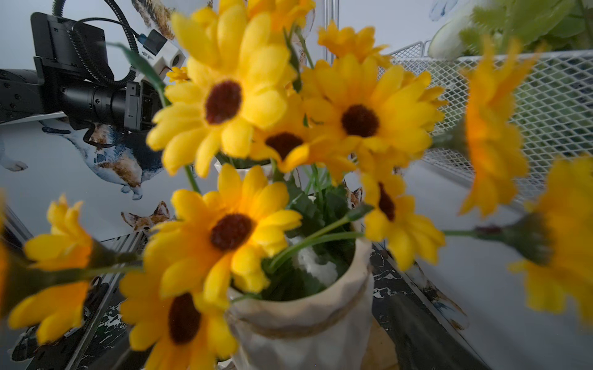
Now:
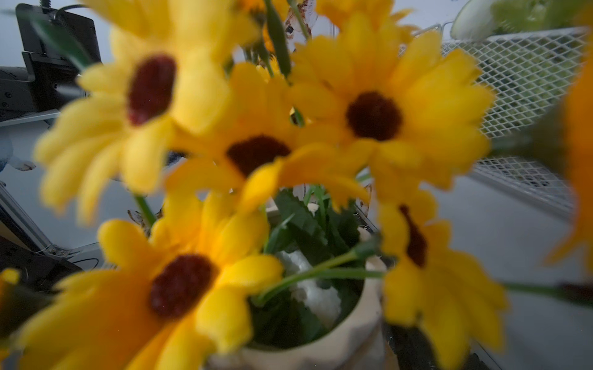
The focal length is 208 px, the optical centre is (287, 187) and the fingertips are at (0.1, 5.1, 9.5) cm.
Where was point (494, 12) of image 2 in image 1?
[462, 37]
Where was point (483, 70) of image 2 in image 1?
[455, 84]
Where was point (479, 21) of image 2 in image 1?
[450, 44]
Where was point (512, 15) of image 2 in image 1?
[476, 41]
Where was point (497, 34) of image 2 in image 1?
[465, 56]
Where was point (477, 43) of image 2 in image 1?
[450, 61]
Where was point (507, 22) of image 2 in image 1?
[472, 46]
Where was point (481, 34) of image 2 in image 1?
[452, 54]
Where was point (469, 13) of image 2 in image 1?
[442, 37]
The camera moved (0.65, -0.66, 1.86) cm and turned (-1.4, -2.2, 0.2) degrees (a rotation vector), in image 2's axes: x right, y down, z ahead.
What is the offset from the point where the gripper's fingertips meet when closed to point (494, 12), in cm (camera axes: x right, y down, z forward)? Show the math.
Match in image 1: (462, 37)
Lens distortion: small
Corrected for the turn = (462, 37) rotated by (1.4, 2.2, -0.2) degrees = (479, 23)
Shift in x = 479 − 494 = -15 px
Pixels from centre = 479 − 287 = 192 px
Depth = (focal length × move right − pixels from centre × move ahead) ÷ shift = (208 × 0.65 − 192 × 1.86) ÷ (-15) = (135.2 − 357.12) ÷ (-15) = -221.92 ÷ (-15) = 14.8 cm
Right of the camera ≈ 14.8 cm
Down from the camera ≈ -11.7 cm
From the fingertips = (right, down, depth) − fingertips = (14.8, -11.7, 14.8) − (0.1, 5.1, 9.5) = (14.7, -16.8, 5.3) cm
Would closing now pinch that exact spot? no
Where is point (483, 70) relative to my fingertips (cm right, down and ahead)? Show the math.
Match in image 1: (455, 84)
Lens distortion: small, but non-square pixels can throw off triangulation
Estimated depth ≈ 17.2 cm
Right of the camera ≈ 16.3 cm
Down from the camera ≈ -9.1 cm
From the fingertips = (right, down, depth) − fingertips = (16.3, -9.1, 17.2) − (0.1, 5.1, 9.5) = (16.2, -14.2, 7.7) cm
Would closing now pinch that exact spot? no
